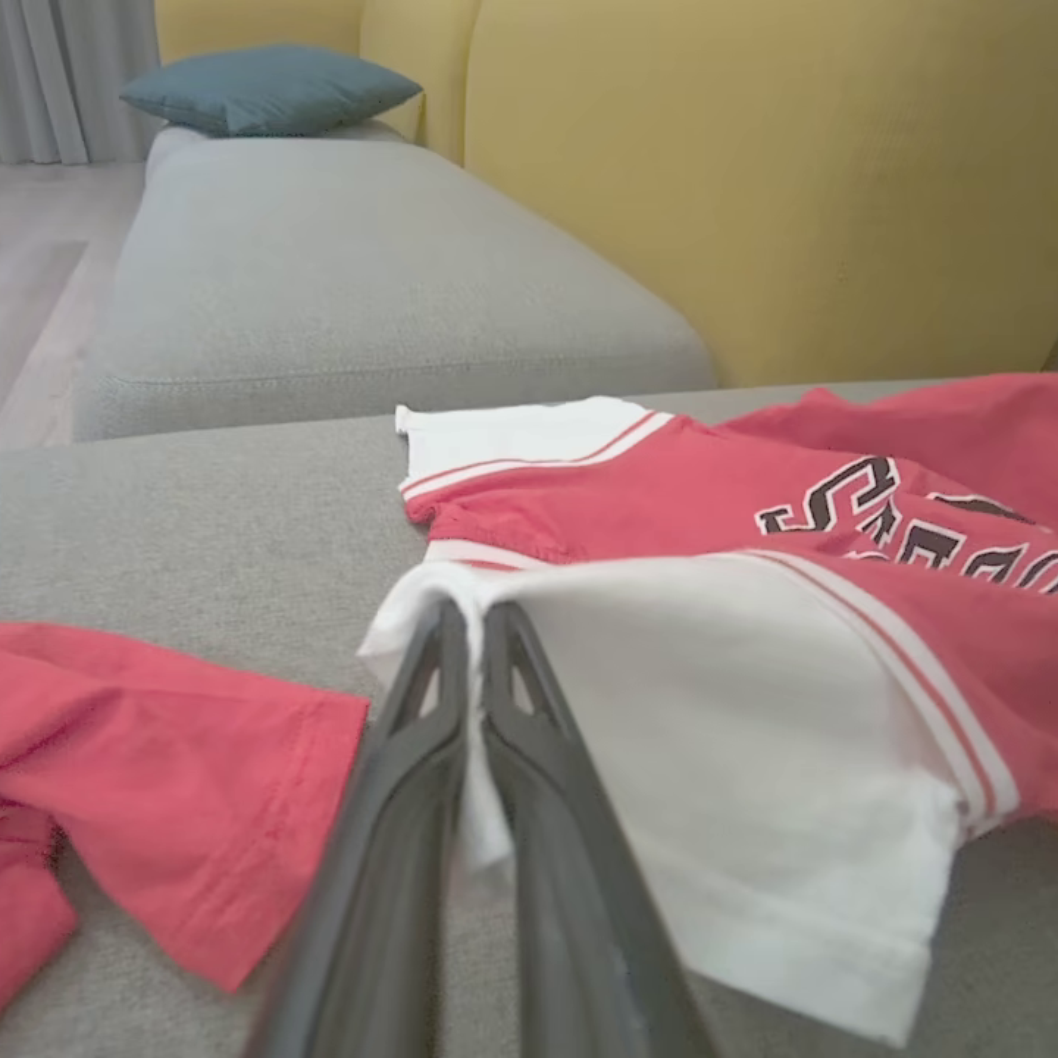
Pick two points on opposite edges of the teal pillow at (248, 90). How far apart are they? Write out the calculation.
Physical size ~ 64.4 cm
Opposite edges: (122, 90), (420, 90)
Size in the image = 420 - 122 = 298 px
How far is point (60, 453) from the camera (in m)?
0.373
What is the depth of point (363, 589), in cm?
27.1
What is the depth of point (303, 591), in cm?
27.0
